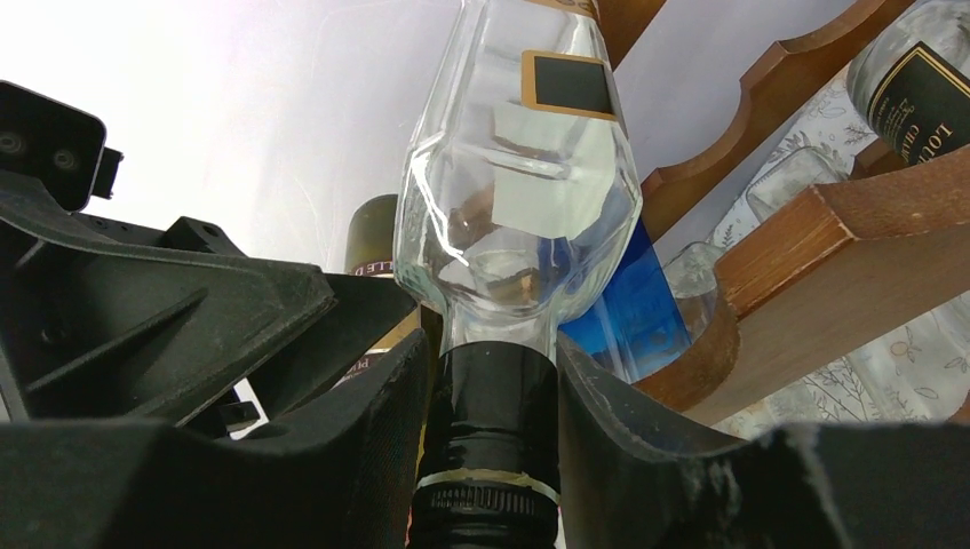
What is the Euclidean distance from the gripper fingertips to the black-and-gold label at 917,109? About 0.263 m.
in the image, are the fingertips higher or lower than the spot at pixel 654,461 Higher.
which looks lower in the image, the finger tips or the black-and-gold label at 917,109 The finger tips.
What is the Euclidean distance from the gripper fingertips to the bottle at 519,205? About 0.046 m.
